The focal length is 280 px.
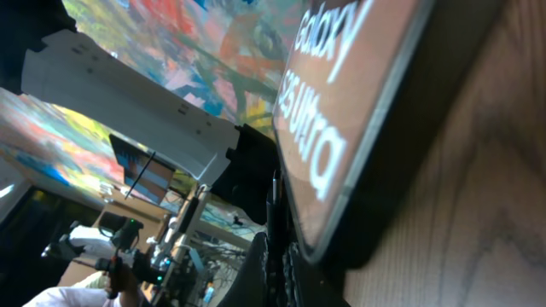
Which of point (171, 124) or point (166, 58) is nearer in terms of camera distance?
point (171, 124)

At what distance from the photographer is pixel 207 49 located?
3.170 feet

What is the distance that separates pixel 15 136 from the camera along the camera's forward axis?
8.786 ft

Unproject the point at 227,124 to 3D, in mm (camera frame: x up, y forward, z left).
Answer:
(30, 308, 48)

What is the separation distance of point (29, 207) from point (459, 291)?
530.7 centimetres

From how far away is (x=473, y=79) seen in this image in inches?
10.62

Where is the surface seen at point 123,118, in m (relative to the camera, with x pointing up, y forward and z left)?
(0.032, 0.263, 0.141)

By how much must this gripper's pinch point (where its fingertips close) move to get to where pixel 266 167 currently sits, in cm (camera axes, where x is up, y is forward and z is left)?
(1.7, 21.6, 0.4)

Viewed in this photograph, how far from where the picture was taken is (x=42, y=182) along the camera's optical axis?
13.380ft

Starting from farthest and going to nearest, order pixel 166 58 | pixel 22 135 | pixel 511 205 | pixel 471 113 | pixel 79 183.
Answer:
pixel 79 183, pixel 22 135, pixel 166 58, pixel 471 113, pixel 511 205

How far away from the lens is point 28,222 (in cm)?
394.2

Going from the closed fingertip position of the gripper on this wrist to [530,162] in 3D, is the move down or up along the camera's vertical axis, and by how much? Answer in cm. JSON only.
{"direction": "up", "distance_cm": 2.8}

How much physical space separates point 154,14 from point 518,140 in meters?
1.001

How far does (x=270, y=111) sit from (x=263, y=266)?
1117 mm

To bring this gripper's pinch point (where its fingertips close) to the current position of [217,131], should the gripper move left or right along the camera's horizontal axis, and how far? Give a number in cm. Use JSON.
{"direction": "left", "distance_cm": 5.6}

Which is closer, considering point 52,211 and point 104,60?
point 104,60

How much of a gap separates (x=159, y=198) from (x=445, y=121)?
89.98 inches

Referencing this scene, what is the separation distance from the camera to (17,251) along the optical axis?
3820mm

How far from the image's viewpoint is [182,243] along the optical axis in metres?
1.346

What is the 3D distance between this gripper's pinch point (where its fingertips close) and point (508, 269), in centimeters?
17.8

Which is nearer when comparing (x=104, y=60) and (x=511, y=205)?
(x=511, y=205)

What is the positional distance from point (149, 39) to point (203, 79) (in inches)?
9.29

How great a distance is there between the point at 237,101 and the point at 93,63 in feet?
3.087

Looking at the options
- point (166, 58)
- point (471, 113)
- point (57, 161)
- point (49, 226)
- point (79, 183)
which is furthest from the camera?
point (49, 226)

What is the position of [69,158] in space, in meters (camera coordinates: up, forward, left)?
(-0.062, 2.774, 2.031)

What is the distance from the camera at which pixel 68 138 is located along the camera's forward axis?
7.520 ft

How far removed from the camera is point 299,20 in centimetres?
77.2
